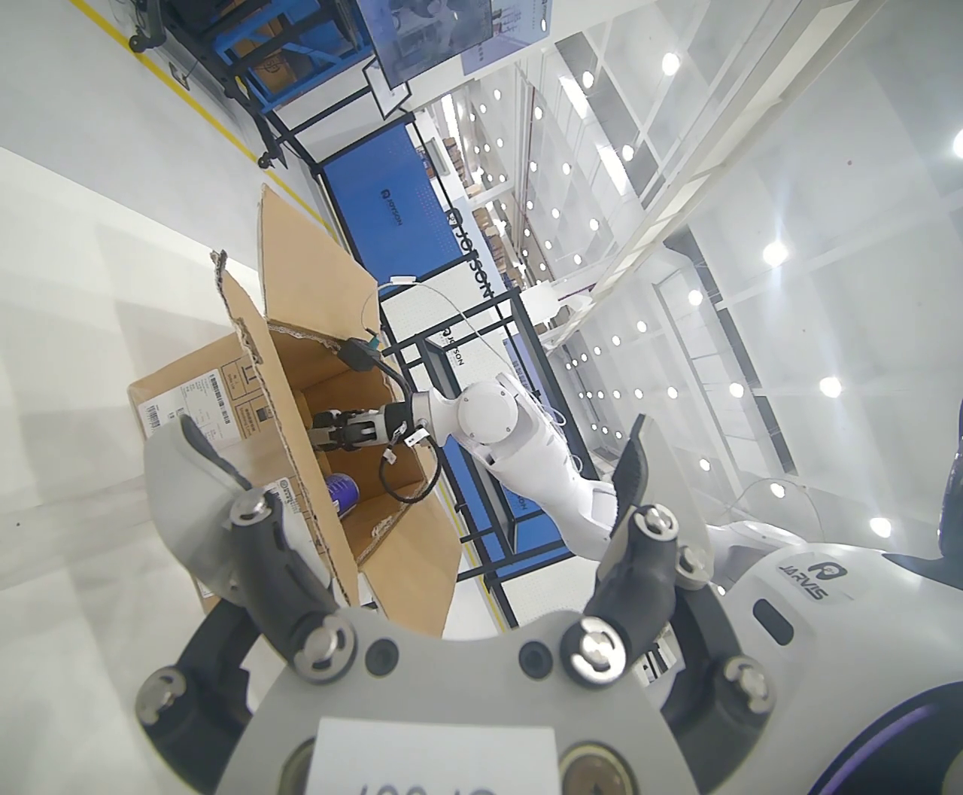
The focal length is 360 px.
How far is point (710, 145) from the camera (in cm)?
333.4
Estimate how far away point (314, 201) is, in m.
3.165
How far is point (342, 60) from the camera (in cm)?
252.9
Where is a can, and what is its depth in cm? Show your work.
Pixel: (342, 487)
Edge pixels: (336, 472), (351, 509)
Apparent size = √((351 - 336)² + (509 - 472)²) = 40 px
True size ≈ 5.7 cm
Distance = focal length × true size / apparent size = 360 × 5.7 / 40 = 51.3 cm
